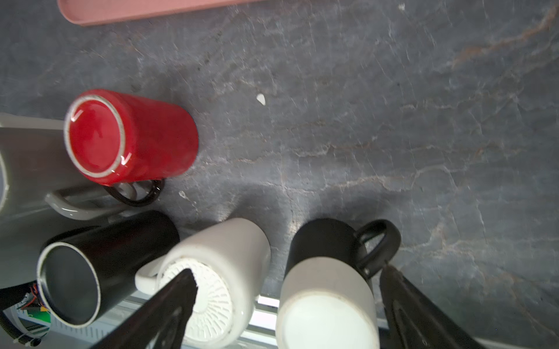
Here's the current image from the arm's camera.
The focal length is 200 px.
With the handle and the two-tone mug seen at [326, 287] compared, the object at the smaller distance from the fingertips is the two-tone mug.
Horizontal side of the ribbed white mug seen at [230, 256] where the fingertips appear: right
